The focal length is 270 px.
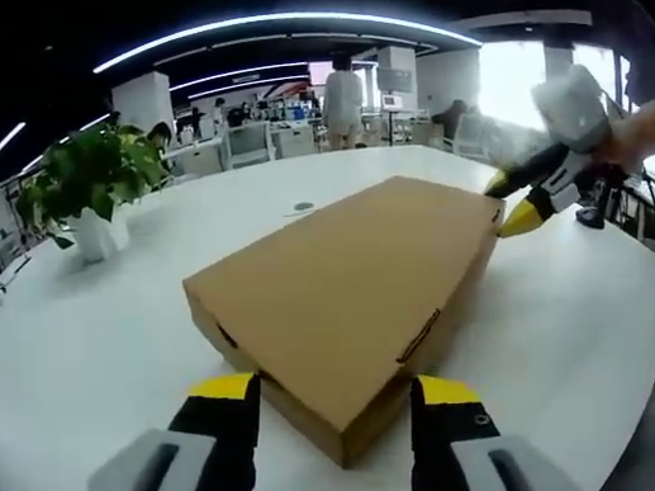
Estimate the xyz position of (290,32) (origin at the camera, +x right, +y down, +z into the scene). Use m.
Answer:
(-0.714, -3.915, 3.720)

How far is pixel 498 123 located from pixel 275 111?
465.4cm

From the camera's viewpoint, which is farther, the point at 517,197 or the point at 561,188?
the point at 517,197

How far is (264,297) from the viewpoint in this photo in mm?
142

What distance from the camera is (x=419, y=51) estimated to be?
182.49 inches

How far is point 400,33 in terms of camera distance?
385.8 centimetres

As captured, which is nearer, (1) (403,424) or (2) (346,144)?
(1) (403,424)

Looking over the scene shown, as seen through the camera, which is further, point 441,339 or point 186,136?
point 186,136

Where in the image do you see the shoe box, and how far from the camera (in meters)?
[350,292], 0.140 meters

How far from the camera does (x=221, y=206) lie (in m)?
0.607

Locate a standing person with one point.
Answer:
(343,102)

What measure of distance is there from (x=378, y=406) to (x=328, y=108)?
297.6 centimetres

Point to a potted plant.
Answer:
(93, 184)

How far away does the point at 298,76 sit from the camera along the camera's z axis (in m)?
5.581

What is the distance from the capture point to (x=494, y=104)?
3.651 meters

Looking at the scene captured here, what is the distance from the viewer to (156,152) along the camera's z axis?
0.522 meters

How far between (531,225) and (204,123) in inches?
218.35

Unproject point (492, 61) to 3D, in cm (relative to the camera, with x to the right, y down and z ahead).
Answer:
(293.7, -339.8, 329.8)

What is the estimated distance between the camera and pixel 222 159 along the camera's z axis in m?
2.658

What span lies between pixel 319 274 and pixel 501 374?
177 millimetres
